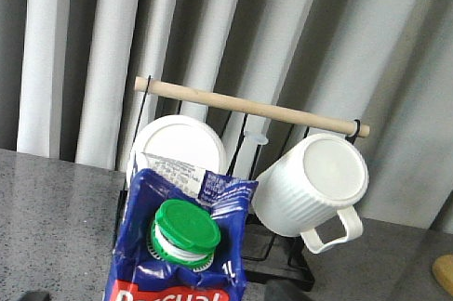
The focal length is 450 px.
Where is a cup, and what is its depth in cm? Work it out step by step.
Location: (315, 183)
Opposite edges: (276, 232), (364, 161)
Size in pixels = sqrt((364 - 276)**2 + (232 - 161)**2) = 113 px
Actual size ~ 11.3 cm
Distance from the camera = focal length * actual size / size in pixels = 450 * 11.3 / 113 = 45.0 cm
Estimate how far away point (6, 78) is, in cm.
62.6
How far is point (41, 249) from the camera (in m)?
0.468
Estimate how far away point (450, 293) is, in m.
0.576
